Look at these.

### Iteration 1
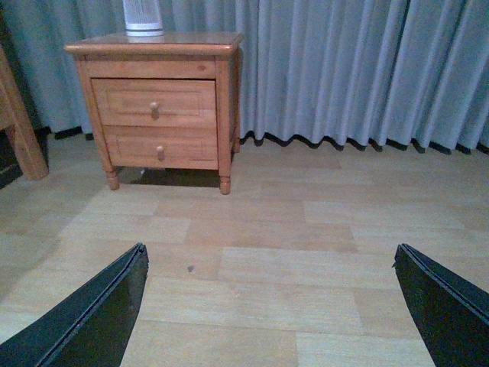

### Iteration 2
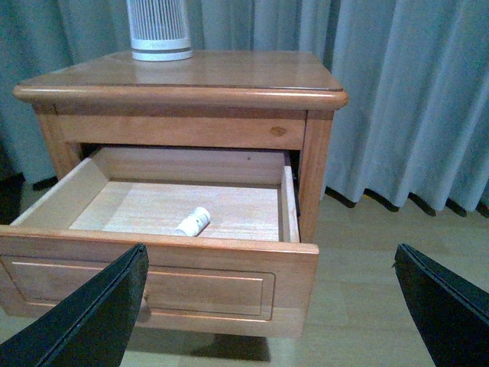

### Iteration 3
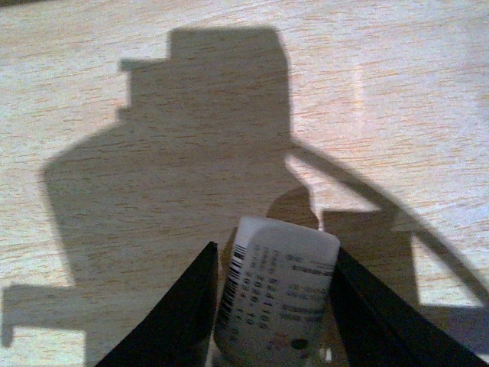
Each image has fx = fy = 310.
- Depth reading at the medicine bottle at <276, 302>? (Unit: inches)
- roughly 3.1 in
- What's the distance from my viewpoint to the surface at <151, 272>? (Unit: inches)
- roughly 4.3 in
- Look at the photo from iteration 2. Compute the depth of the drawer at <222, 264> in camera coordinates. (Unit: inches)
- roughly 11.9 in
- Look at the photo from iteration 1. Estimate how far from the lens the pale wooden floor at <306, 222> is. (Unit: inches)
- roughly 39.4 in
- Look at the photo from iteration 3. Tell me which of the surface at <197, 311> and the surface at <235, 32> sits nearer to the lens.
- the surface at <197, 311>
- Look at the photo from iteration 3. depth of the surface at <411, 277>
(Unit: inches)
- roughly 3.9 in
